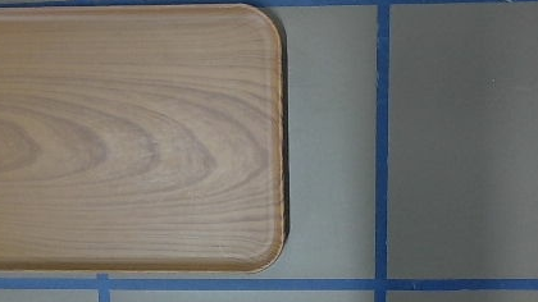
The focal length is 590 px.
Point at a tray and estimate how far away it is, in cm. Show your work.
Position in the image: (92, 138)
Edge pixels: (93, 8), (97, 270)
Size in pixels = sqrt((97 - 93)**2 + (270 - 8)**2) = 262 px
Actual size ~ 22.5 cm
Depth = focal length * actual size / size in pixels = 590 * 22.5 / 262 = 50.7 cm
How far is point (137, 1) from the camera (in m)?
0.48
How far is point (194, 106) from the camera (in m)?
0.49
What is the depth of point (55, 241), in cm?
51.9
